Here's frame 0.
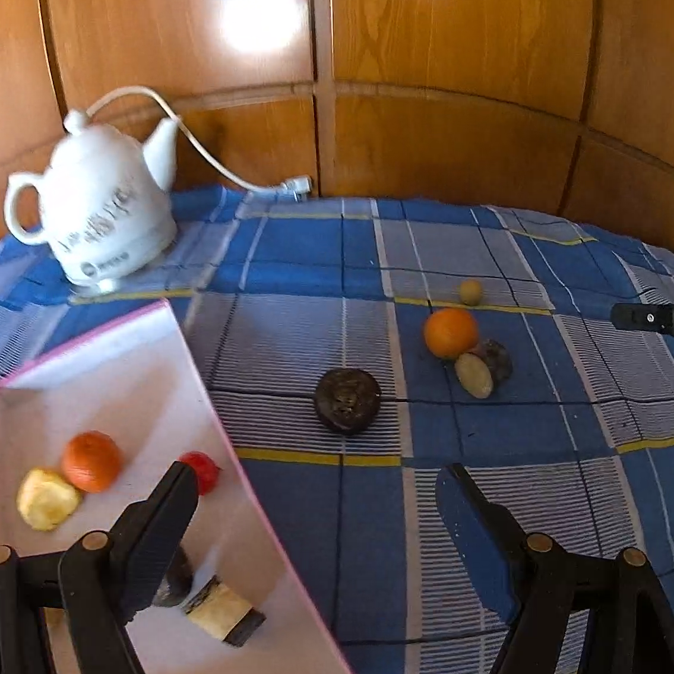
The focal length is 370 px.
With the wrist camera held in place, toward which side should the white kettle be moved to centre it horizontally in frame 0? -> Right
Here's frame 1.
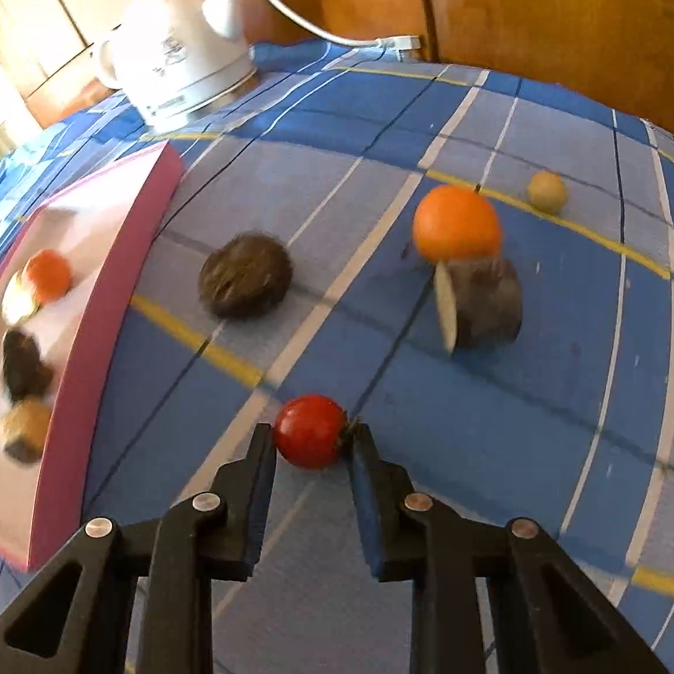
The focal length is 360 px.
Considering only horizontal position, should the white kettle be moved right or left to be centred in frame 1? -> Right
